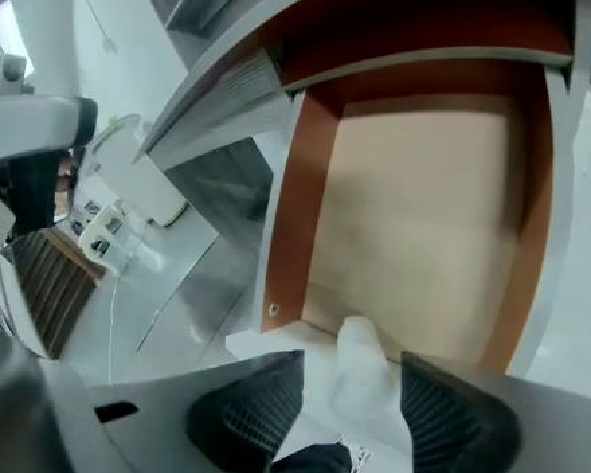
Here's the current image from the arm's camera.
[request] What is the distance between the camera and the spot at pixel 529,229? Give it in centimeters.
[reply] The spot at pixel 529,229 sits about 7.2 cm away.
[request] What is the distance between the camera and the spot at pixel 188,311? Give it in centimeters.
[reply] The spot at pixel 188,311 sits about 80.5 cm away.
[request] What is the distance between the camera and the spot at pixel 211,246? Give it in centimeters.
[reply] The spot at pixel 211,246 sits about 84.6 cm away.
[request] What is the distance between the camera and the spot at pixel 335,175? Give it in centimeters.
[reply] The spot at pixel 335,175 sits about 18.6 cm away.
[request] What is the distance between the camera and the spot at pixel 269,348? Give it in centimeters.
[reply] The spot at pixel 269,348 sits about 15.2 cm away.
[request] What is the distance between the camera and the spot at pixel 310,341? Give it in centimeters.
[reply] The spot at pixel 310,341 sits about 16.0 cm away.
